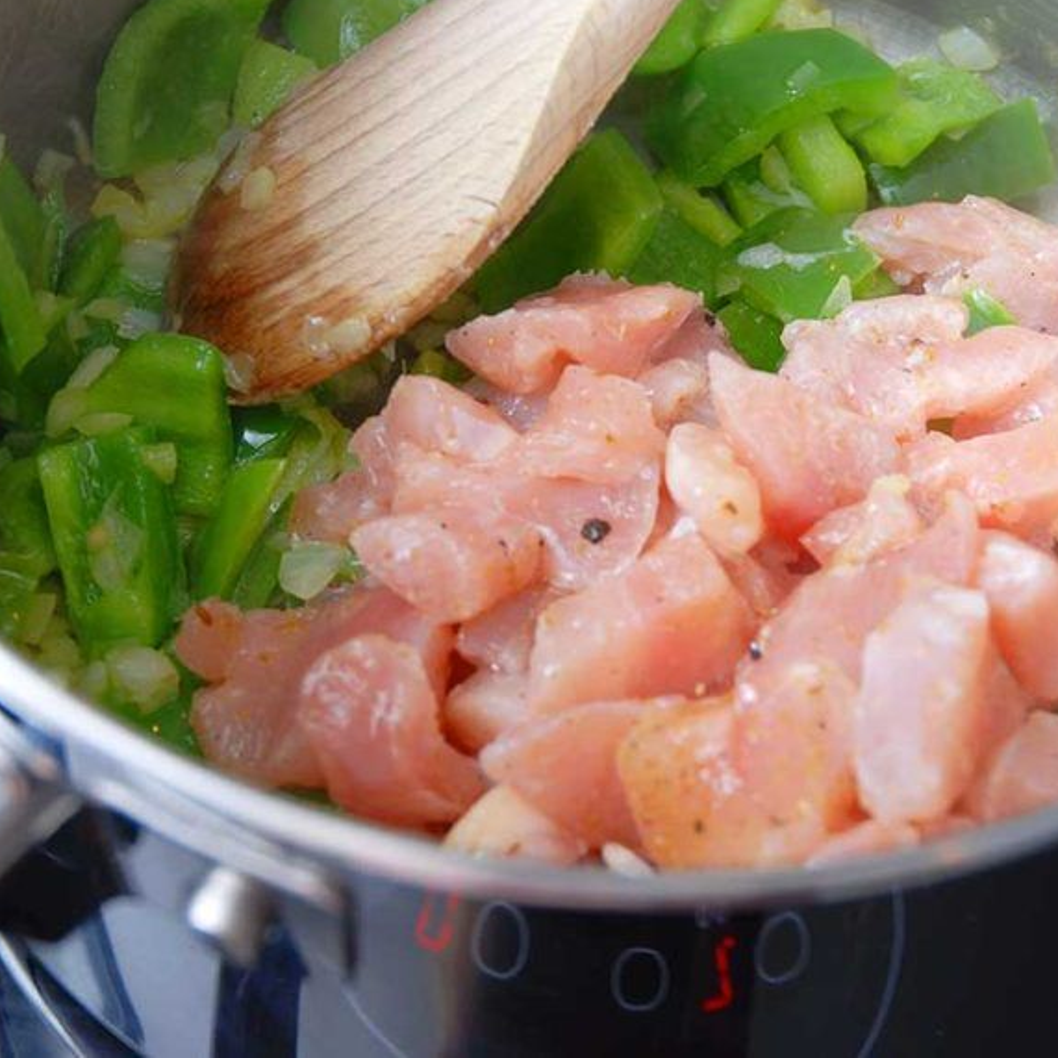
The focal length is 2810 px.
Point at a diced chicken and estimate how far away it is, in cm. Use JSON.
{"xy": [278, 669], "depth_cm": 39.3}
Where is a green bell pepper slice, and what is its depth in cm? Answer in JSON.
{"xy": [760, 97], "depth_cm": 46.8}
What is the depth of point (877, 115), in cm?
47.9
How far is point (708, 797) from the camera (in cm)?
34.9
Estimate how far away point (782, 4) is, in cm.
49.5
